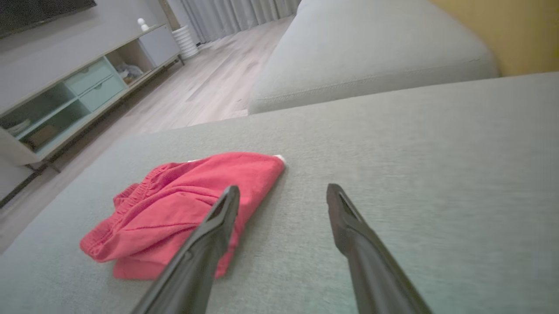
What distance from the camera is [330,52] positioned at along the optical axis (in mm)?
529

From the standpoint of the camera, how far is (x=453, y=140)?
0.691 feet

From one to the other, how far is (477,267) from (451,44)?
0.491m

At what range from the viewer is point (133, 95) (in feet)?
8.173

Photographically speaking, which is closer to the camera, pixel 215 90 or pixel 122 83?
pixel 215 90

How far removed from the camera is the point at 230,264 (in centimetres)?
19.1

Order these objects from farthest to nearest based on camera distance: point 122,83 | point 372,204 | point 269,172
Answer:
point 122,83 → point 269,172 → point 372,204

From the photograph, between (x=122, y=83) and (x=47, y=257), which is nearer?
(x=47, y=257)

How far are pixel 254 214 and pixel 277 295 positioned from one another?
0.259 ft

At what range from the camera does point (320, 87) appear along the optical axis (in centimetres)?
48.6

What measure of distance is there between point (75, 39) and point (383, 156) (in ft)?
9.540

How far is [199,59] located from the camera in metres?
2.751

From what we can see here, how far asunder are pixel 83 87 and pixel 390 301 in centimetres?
243.3

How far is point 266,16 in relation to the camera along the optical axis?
3.130 metres

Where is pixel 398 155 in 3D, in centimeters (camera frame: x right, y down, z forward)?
(12.0, -2.0, 21.6)

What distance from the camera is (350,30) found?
1.917 feet

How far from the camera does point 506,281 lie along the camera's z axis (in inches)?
4.95

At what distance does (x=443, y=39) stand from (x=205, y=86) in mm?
1796

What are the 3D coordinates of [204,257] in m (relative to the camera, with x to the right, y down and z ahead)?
(-0.026, 0.028, 0.073)

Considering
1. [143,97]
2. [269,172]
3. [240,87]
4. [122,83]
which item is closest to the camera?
[269,172]

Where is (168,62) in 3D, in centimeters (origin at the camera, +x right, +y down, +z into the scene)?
(-132.3, -133.8, 251.3)

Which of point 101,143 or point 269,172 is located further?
point 101,143

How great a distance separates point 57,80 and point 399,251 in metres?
2.344
